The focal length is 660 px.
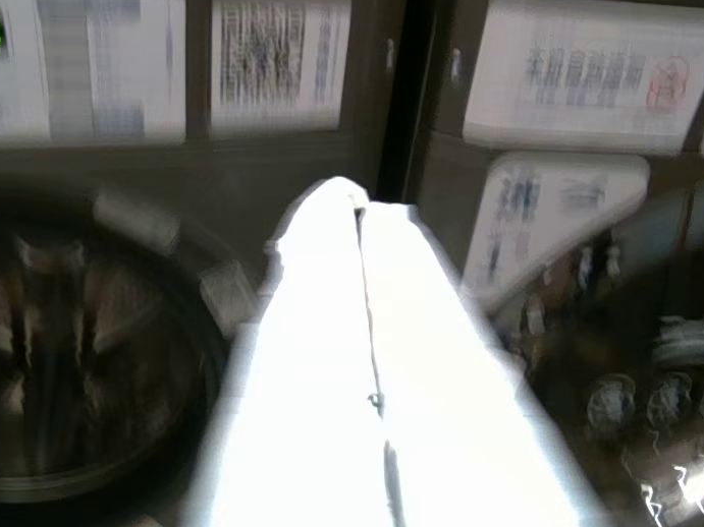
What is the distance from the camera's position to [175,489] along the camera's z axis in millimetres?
740

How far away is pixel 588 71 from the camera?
51.6 cm

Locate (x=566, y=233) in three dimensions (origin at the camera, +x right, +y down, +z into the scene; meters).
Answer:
(0.189, -0.028, 0.607)

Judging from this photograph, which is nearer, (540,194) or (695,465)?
(540,194)

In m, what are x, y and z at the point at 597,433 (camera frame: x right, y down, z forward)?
(0.285, 0.199, 0.807)

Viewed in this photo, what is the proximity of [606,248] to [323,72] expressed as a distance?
12.65 inches

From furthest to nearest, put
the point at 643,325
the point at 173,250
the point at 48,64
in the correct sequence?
the point at 643,325, the point at 173,250, the point at 48,64

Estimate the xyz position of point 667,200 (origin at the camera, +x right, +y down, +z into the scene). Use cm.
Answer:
(28.0, -5.7, 61.4)

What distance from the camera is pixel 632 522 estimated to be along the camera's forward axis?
0.931m

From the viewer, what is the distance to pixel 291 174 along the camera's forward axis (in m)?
0.519

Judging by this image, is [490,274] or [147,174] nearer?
[147,174]

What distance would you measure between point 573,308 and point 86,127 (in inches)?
18.79

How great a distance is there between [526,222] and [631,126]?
11.2cm

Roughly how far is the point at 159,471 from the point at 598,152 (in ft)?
1.861

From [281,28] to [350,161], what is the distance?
0.410ft

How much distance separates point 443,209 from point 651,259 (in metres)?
0.224

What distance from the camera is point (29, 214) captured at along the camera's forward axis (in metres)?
0.464

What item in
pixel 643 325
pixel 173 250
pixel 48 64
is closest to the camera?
pixel 48 64

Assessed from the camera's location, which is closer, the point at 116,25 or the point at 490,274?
the point at 116,25

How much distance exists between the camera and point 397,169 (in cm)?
56.7

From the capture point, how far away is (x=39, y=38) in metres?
0.394

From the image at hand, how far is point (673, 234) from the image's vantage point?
2.114 feet

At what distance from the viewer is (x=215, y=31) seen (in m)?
0.431
